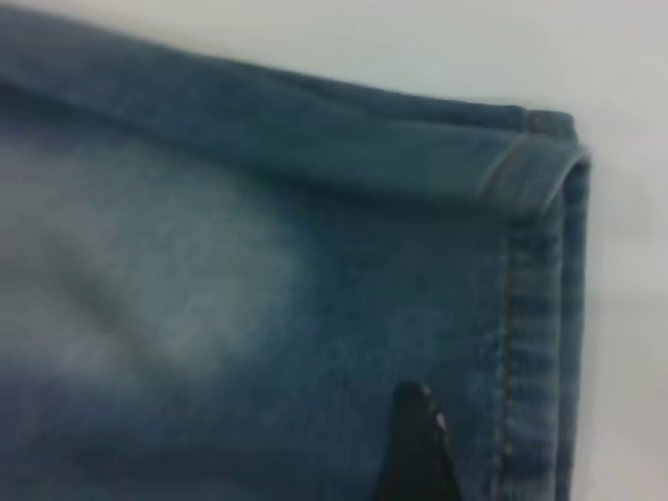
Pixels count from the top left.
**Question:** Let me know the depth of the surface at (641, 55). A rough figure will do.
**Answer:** The depth is 253 mm.

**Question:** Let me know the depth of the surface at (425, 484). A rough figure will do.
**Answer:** The depth is 88 mm.

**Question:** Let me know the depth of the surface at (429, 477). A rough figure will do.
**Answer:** The depth is 90 mm.

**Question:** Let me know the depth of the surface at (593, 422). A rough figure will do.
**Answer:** The depth is 230 mm.

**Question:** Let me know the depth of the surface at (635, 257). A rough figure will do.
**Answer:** The depth is 238 mm.

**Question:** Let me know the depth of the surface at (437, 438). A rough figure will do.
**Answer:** The depth is 99 mm.

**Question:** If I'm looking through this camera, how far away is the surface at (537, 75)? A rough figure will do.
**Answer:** Somewhere near 256 mm.

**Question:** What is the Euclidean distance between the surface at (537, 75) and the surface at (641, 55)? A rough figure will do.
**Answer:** About 41 mm, straight-line.

